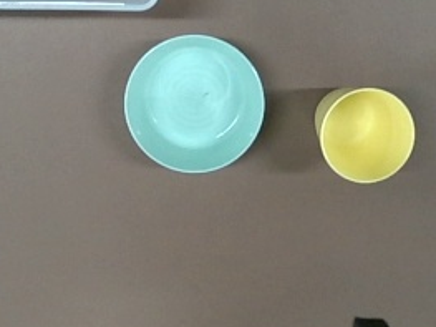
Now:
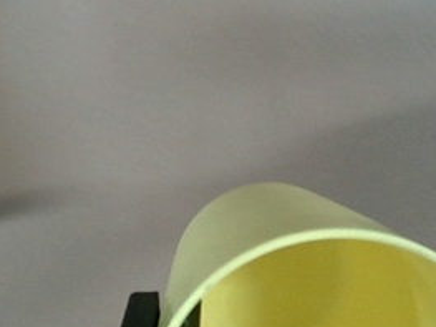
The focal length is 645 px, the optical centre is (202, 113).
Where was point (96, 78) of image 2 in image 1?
out of view
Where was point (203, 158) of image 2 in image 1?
[288, 2]
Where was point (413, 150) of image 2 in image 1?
[405, 21]
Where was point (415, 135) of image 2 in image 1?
[408, 13]
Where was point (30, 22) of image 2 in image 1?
out of view
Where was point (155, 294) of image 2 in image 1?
on the gripper
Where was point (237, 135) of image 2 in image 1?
out of view
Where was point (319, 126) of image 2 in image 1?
out of view
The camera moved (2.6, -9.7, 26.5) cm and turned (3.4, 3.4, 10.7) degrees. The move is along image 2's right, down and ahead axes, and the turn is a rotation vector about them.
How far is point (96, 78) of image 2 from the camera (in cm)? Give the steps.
Match in image 1: out of view, so can't triangulate
Depth by eye ≈ 31.1 cm
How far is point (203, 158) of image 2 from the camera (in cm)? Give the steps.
Match in image 1: (288, 2)
Lens distortion: small
Corrected for the turn = (288, 2) rotated by (-3.4, -3.4, -10.7) degrees = (231, 31)
Parallax in y = 31 - 158 = -127 px
Pixels from centre = 31 - 113 = -82 px
Depth = (focal length · move down - pixels from centre · move ahead) / parallax = (645 · (-9.7) - (-82) · 26.5) / (-127) = (-6256.5 - (-2173)) / (-127) = -4083.5 / (-127) = 32.2 cm
